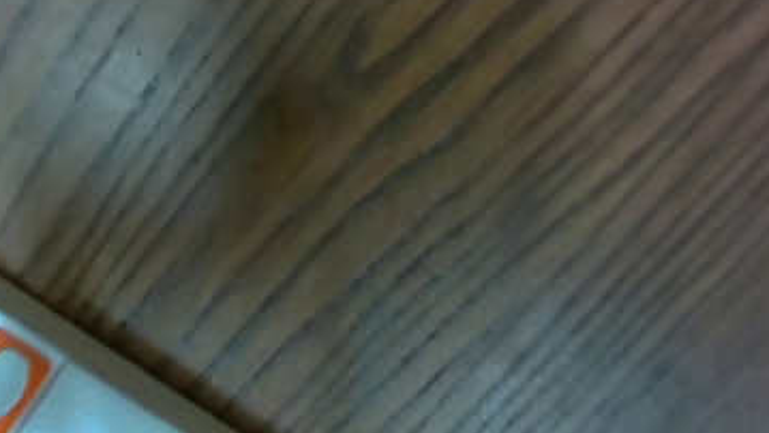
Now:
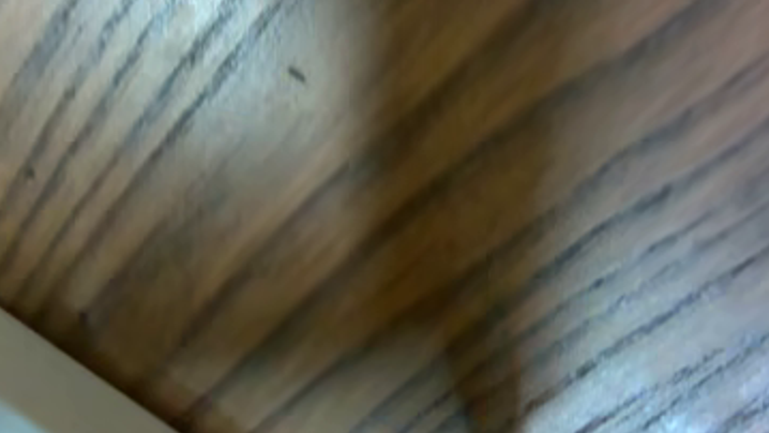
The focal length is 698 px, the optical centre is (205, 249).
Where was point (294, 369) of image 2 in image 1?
[260, 349]
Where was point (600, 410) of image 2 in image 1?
[444, 361]
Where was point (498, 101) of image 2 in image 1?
[366, 179]
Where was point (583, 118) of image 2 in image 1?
[412, 186]
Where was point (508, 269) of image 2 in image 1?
[382, 274]
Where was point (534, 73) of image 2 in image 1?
[383, 163]
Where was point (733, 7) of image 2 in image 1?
[478, 127]
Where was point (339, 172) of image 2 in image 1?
[281, 222]
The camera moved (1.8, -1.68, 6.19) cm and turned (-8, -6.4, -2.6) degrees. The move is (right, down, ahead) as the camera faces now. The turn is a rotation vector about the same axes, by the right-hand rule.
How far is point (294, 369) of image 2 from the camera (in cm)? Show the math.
In image 1: (260, 349)
Lens distortion: small
With the camera's turn undone = (260, 349) rotated by (8, 6.4, 2.6) degrees = (336, 256)
Shift in y = 256 - 369 = -113 px
Pixels from centre = 256 - 249 = 7 px
Depth = (focal length × move down - pixels from centre × move ahead) / shift = (698 × (-1.68) - 7 × 6.19) / (-113) = (-1172.64 - 43.33) / (-113) = -1215.97 / (-113) = 10.8 cm
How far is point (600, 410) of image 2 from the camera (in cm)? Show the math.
In image 1: (444, 361)
Lens distortion: small
With the camera's turn undone = (444, 361) rotated by (8, 6.4, 2.6) degrees = (528, 278)
Shift in y = 278 - 410 = -132 px
Pixels from centre = 278 - 249 = 29 px
Depth = (focal length × move down - pixels from centre × move ahead) / shift = (698 × (-1.68) - 29 × 6.19) / (-132) = (-1172.64 - 179.51) / (-132) = -1352.15 / (-132) = 10.2 cm
